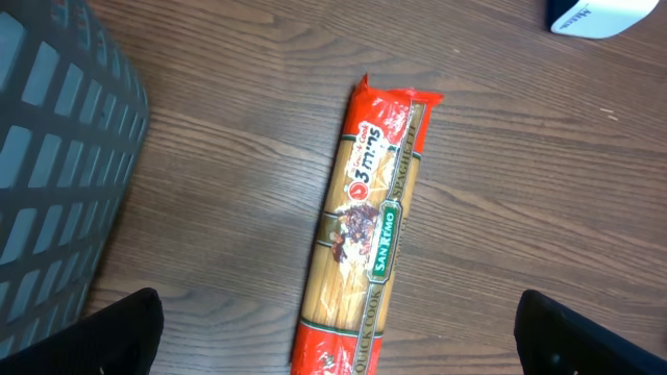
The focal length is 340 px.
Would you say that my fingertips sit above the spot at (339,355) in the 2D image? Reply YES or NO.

YES

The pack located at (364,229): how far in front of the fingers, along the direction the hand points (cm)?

19.9cm

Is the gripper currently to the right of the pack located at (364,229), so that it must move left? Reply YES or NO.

NO

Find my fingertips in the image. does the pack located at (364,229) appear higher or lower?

higher

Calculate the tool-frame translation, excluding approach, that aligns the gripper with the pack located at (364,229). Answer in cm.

2.8cm to the right and 10.3cm down

